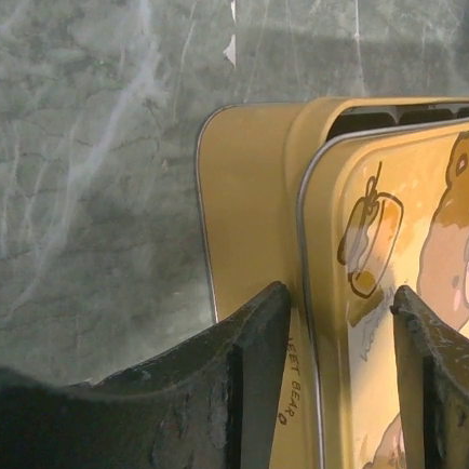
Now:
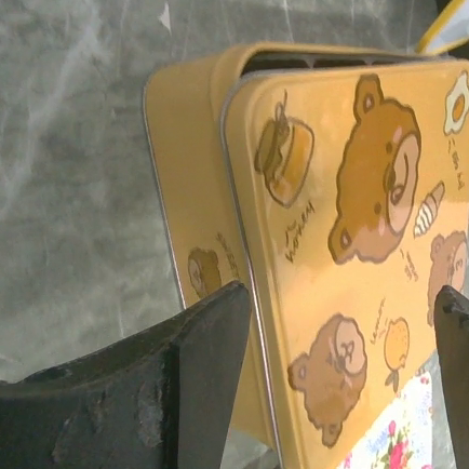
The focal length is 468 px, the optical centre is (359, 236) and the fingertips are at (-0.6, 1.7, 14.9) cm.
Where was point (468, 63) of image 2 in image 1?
out of view
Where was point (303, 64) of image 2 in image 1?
[389, 118]
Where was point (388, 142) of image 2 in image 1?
out of view
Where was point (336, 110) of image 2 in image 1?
[429, 177]
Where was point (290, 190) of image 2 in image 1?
[372, 278]
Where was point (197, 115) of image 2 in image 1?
[265, 178]
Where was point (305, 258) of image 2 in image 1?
[379, 353]
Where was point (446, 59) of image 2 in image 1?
out of view
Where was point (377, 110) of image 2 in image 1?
out of view
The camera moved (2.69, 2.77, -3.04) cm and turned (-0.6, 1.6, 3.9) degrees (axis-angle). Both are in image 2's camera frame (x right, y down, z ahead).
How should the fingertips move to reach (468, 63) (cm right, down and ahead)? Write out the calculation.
In image 1: out of view, so can't triangulate
Estimated depth ≈ 27.5 cm
Right of the camera = (x − centre x) × depth / focal length = (468 − 359) × 27.5 / 468 = 6.4 cm
Down from the camera = (y − centre y) × depth / focal length = (63 − 236) × 27.5 / 468 = -10.2 cm
From the fingertips = (right, down, depth) − fingertips = (6.4, -10.2, 27.5) − (-0.6, 1.7, 14.9) = (7.0, -11.9, 12.6) cm
Between the fingers? no
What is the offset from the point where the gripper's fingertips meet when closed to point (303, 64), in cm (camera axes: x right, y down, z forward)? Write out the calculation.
In image 1: (389, 118)
Lens distortion: small
With the camera's turn undone = (389, 118) rotated by (0.6, -1.6, -3.9) degrees = (368, 112)
Parallax in x = 368 − 303 = 65 px
Pixels from centre = 368 − 359 = 9 px
Depth = (focal length × move right − pixels from centre × move ahead) / parallax = (468 × 2.69 − 9 × (-3.04)) / 65 = (1258.92 − (-27.36)) / 65 = 1286.28 / 65 = 19.8 cm
Right of the camera = (x − centre x) × depth / focal length = (303 − 359) × 19.8 / 468 = -2.4 cm
Down from the camera = (y − centre y) × depth / focal length = (64 − 236) × 19.8 / 468 = -7.3 cm
From the fingertips = (right, down, depth) − fingertips = (-2.4, -7.3, 19.8) − (-0.6, 1.7, 14.9) = (-1.8, -9.0, 4.9) cm
Between the fingers? no
